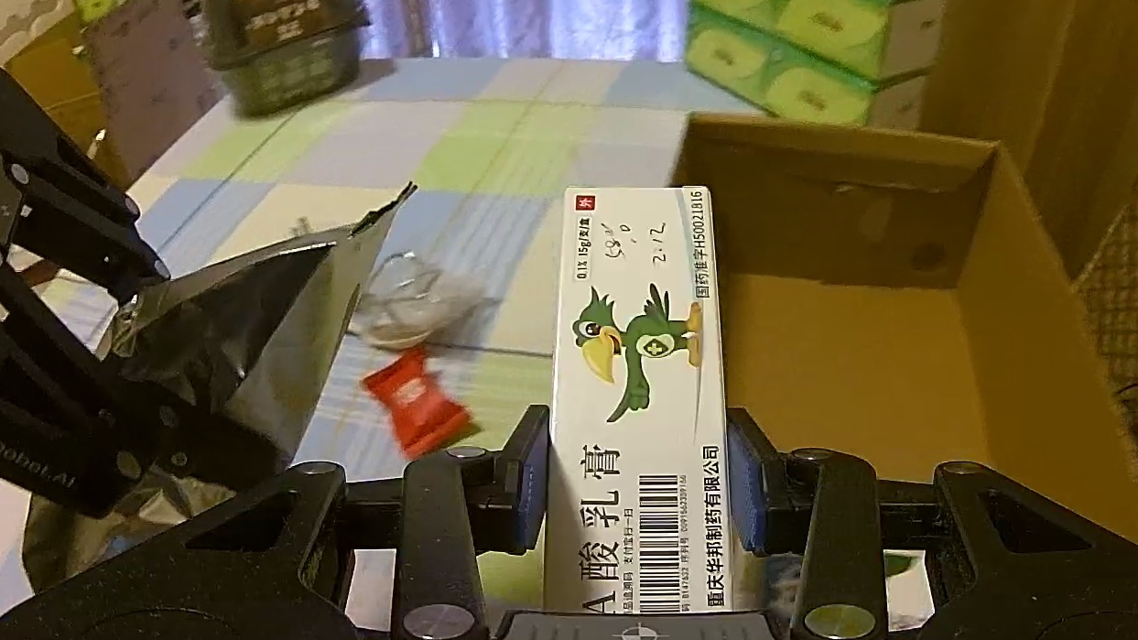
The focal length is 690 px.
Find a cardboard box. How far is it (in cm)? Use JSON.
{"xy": [637, 537], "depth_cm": 12.0}
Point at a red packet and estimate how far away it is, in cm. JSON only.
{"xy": [423, 417], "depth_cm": 38.4}
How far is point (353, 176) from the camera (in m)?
0.612
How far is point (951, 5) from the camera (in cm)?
68.1
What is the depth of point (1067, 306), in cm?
28.8
